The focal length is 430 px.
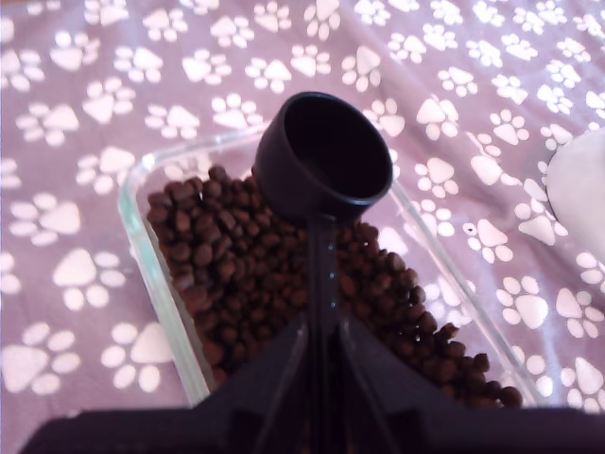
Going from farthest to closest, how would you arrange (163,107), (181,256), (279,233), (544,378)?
1. (163,107)
2. (544,378)
3. (279,233)
4. (181,256)

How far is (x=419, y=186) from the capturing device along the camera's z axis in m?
0.28

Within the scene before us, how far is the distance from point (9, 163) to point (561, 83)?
415 millimetres

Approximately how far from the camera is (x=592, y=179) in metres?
0.28

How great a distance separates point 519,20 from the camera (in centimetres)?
40.4

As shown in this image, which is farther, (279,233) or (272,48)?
(272,48)

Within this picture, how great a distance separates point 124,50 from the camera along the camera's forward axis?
0.29 m

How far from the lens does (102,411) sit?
60 mm

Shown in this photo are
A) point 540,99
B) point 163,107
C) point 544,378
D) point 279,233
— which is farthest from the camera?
point 540,99

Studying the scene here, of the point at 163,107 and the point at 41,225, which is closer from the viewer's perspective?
the point at 41,225

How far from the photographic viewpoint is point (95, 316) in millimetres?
206

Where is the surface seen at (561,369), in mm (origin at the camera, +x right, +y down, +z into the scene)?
(142, 77, 242)

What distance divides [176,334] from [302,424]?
0.07 meters

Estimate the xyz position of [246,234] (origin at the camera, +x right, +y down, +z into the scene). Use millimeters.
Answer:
(-30, 1, 205)

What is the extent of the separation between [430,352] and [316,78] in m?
0.21

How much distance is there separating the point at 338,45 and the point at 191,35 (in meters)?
0.11

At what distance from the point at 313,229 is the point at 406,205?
145 millimetres

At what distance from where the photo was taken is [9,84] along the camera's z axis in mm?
259

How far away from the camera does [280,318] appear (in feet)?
0.67

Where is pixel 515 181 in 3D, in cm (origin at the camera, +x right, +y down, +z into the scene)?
(13.3, -3.3, 27.7)

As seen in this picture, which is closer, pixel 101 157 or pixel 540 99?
pixel 101 157

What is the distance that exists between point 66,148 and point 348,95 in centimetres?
18.8

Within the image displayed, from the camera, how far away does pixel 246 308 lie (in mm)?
196
